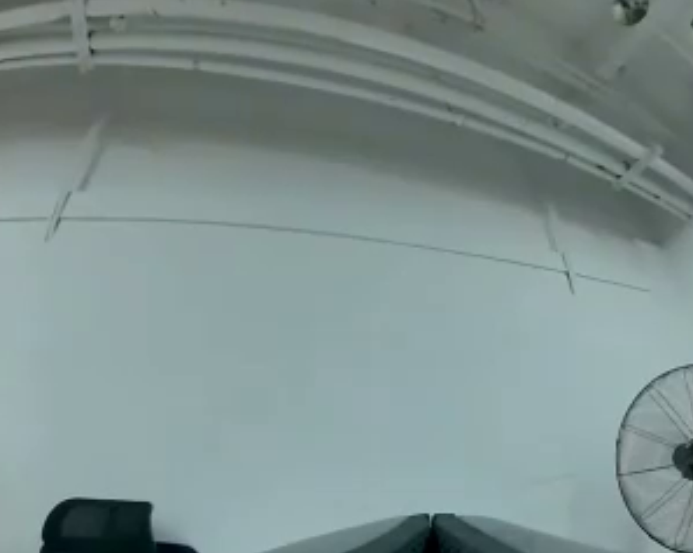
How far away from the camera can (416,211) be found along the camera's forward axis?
92.34 inches

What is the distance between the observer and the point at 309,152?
8.019ft

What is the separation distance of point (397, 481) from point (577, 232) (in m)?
2.586

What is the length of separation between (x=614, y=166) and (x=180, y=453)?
137.05 inches

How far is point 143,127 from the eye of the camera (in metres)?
2.280

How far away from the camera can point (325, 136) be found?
2581mm

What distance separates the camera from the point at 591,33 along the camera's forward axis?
2.447 meters

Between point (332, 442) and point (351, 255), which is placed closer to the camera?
point (332, 442)

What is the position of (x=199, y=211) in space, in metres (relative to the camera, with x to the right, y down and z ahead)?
(-0.819, -0.374, 2.000)

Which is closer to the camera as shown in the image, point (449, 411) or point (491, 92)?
point (449, 411)

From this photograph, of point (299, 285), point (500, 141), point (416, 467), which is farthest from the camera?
point (500, 141)

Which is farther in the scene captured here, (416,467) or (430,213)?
(430,213)

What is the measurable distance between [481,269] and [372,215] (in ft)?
2.562

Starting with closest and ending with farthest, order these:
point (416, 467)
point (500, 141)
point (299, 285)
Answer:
point (416, 467)
point (299, 285)
point (500, 141)

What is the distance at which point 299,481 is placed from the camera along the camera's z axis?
1.323m

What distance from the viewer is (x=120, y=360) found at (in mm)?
1476

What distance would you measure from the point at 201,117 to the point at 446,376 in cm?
233.8

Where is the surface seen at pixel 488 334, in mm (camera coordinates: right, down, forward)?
(818, 325, 1901)

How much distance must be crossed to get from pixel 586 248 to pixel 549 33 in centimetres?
186.7

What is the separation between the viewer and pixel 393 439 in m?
1.482

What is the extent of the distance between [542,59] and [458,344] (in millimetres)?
2463

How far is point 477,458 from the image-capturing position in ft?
4.836

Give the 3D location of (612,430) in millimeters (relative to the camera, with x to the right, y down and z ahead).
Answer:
(1659, 935, 1660)
